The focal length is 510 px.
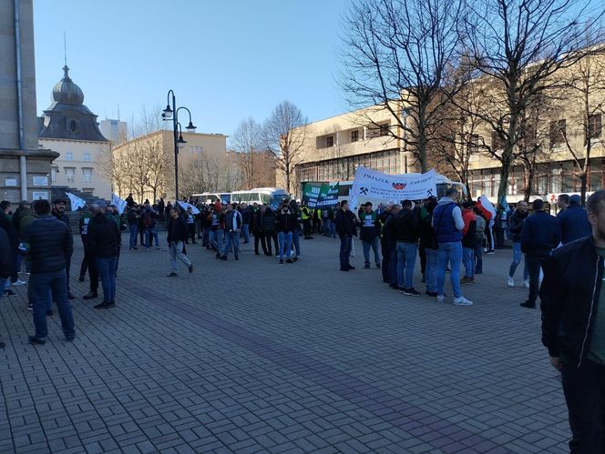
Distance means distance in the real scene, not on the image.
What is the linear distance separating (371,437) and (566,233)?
609 cm

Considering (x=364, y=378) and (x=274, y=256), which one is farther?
(x=274, y=256)

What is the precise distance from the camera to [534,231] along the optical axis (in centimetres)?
866

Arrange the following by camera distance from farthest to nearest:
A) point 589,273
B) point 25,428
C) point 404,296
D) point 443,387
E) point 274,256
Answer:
point 274,256 > point 404,296 > point 443,387 > point 25,428 > point 589,273

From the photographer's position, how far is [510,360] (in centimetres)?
606

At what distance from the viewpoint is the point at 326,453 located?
3.82 m

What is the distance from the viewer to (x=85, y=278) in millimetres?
12891

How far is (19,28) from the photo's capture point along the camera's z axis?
19000 mm

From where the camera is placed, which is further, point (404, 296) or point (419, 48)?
point (419, 48)

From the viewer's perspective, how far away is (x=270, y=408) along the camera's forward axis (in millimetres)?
4676

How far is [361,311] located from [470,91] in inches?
983

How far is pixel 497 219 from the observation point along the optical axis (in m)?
20.5

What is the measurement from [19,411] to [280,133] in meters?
56.4

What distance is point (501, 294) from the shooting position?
1033cm

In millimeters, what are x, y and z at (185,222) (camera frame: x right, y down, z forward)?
(-2992, -116, 13070)

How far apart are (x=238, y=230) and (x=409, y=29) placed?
1408cm

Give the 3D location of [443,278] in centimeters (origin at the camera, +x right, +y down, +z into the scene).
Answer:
(265, 98, 964)

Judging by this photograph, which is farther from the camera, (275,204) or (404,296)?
(275,204)

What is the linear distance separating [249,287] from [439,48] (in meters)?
17.9

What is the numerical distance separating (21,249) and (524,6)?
2044cm

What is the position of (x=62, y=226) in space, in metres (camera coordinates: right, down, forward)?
(-3.31, -0.01, 7.06)

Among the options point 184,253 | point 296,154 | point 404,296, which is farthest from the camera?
point 296,154

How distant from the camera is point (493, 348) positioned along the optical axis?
6.60 meters
